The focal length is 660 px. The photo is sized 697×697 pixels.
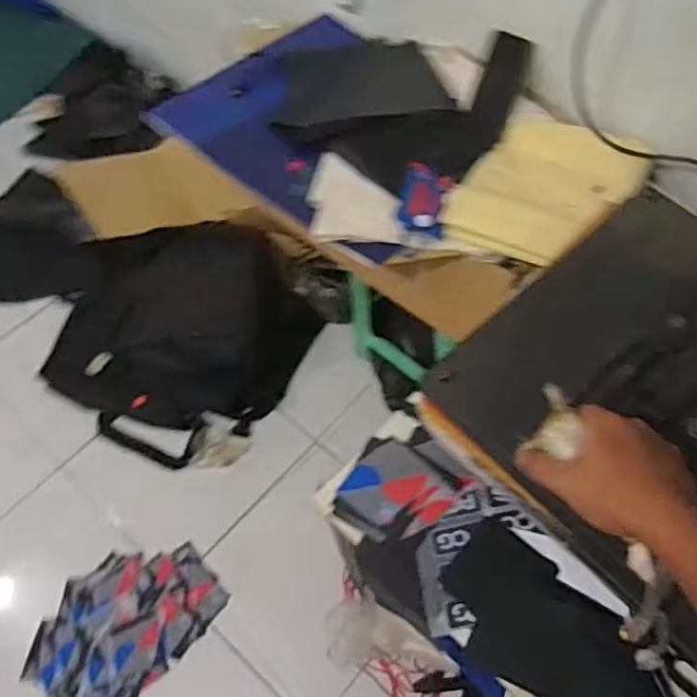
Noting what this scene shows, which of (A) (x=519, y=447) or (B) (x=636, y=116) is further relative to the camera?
(B) (x=636, y=116)

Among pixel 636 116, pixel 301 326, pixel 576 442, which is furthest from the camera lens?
pixel 301 326

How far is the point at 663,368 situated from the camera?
0.600m

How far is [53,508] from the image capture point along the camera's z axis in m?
1.516

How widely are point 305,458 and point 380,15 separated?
91.6 centimetres

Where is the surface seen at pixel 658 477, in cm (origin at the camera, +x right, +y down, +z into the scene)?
(21.5, 8.9, 42.8)

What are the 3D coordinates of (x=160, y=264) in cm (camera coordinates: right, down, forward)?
(-44.0, -20.6, 168.7)

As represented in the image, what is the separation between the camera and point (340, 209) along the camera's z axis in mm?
992

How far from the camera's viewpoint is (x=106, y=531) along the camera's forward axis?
1.477 meters

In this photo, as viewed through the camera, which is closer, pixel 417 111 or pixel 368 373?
pixel 417 111

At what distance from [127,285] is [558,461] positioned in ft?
4.581

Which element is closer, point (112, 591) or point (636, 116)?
point (636, 116)

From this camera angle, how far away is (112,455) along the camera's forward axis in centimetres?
155.4

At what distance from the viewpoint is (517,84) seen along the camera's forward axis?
102.2 centimetres

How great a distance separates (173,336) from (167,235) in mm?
263

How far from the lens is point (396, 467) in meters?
0.999

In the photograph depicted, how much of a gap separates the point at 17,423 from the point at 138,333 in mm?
320

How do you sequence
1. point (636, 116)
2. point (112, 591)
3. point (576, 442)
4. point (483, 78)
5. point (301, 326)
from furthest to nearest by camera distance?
point (301, 326), point (112, 591), point (483, 78), point (636, 116), point (576, 442)

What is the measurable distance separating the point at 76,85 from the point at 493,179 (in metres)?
1.684

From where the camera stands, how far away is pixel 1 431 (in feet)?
5.345

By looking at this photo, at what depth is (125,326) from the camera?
164.6 cm

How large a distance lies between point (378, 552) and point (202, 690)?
0.719 meters

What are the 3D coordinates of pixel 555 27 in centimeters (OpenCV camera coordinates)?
(29.0, -45.1, 87.2)
